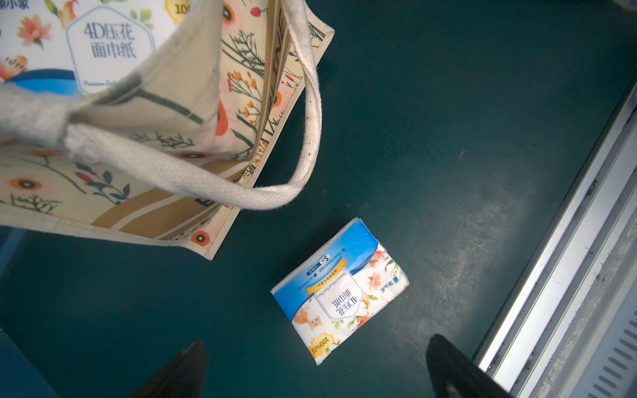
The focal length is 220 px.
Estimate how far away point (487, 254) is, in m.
0.279
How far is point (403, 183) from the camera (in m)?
0.305
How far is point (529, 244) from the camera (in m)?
0.274
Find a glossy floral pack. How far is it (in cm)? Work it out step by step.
Pixel: (348, 281)
Edge pixels: (294, 327), (385, 249)
Apparent size = sqrt((385 - 294)^2 + (327 - 249)^2) = 120 px
True size: about 12.4 cm
Depth = focal length * true size / apparent size = 220 * 12.4 / 120 = 22.7 cm
